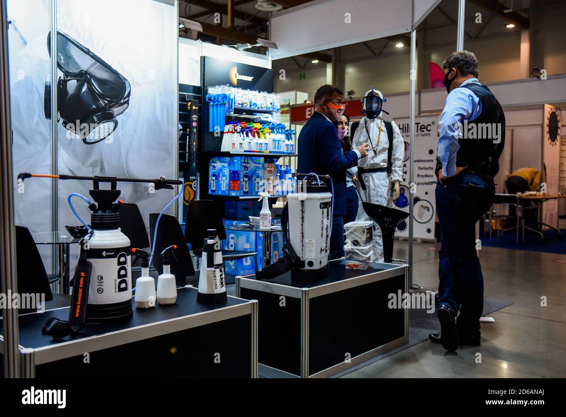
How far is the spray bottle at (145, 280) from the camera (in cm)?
185.5
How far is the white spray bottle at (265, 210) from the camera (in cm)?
434.0
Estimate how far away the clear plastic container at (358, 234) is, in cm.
310.2
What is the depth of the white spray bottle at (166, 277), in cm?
189.6
